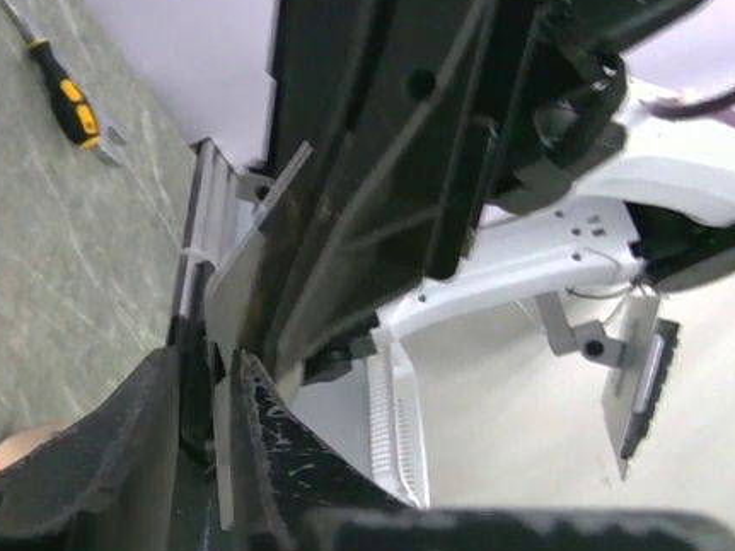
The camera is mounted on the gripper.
(1) Can you estimate how far the spot at column 2, row 106 is from the spot at column 316, row 289?
[A] 15.2 centimeters
[B] 62.7 centimeters
[C] 39.1 centimeters
[D] 24.3 centimeters
Solution: [C] 39.1 centimeters
(2) Range to the spot at column 483, row 258?
[A] 39.0 centimeters
[B] 113.5 centimeters
[C] 55.6 centimeters
[D] 79.5 centimeters
Solution: [C] 55.6 centimeters
(3) Tell me if the spot at column 306, row 50 is beyond 10 centimeters from the camera.
[A] Yes
[B] No
Solution: [A] Yes
(4) quick check: the spot at column 316, row 289 or the spot at column 546, row 490 closer to cam?
[A] the spot at column 546, row 490
[B] the spot at column 316, row 289
Solution: [B] the spot at column 316, row 289
